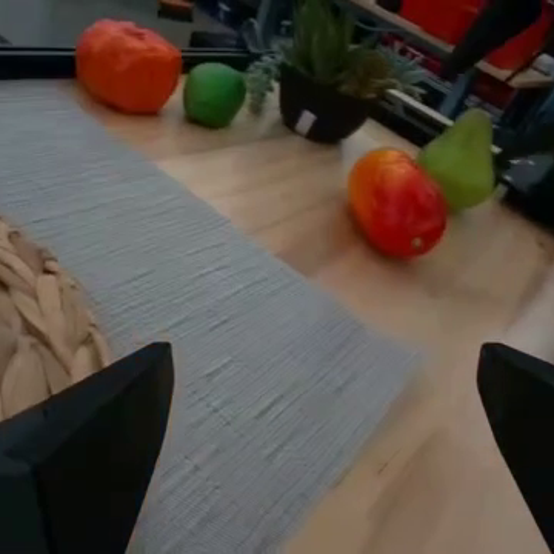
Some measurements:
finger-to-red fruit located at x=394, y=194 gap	25.8 cm
